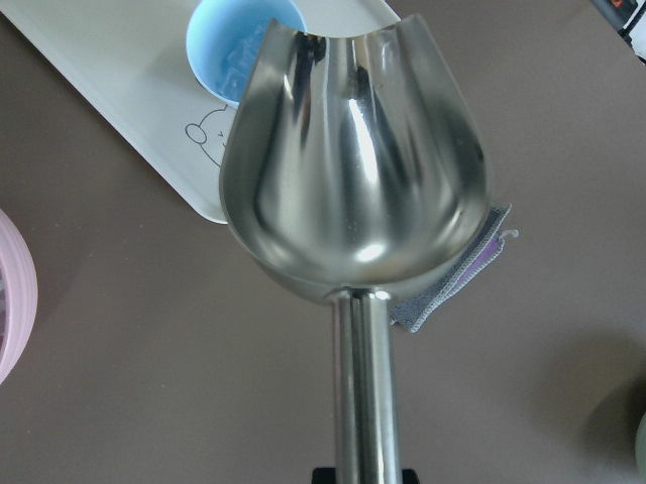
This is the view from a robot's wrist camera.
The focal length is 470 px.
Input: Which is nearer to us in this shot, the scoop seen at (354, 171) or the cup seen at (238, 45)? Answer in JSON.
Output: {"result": "scoop"}
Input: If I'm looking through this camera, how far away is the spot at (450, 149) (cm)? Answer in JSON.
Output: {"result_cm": 13.3}
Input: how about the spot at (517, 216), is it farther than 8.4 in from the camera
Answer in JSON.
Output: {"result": true}
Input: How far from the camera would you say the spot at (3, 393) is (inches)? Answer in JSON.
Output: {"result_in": 14.8}
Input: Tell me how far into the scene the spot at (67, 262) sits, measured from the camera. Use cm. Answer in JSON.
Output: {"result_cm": 37.3}
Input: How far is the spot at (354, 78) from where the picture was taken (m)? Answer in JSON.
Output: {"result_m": 0.137}
